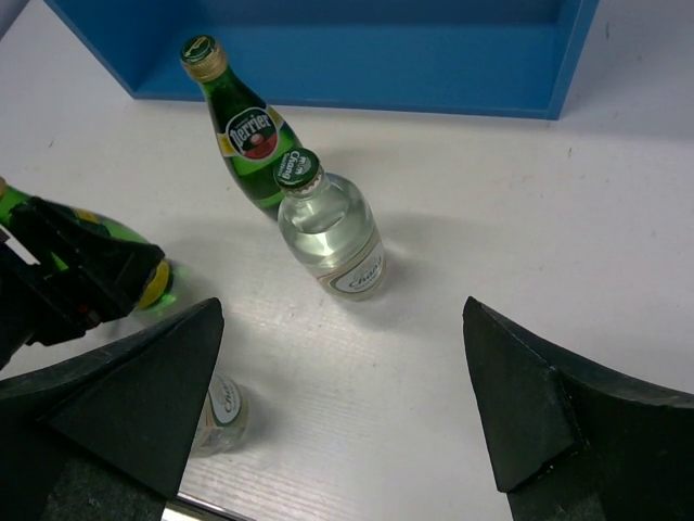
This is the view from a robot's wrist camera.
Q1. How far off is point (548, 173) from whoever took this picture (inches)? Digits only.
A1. 15.4

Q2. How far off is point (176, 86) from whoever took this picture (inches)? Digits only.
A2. 20.6

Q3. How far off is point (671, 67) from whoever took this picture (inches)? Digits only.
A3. 16.1

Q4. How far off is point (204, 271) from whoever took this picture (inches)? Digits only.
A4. 16.7

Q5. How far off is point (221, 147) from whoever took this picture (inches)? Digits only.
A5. 13.1

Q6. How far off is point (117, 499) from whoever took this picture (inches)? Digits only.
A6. 3.5

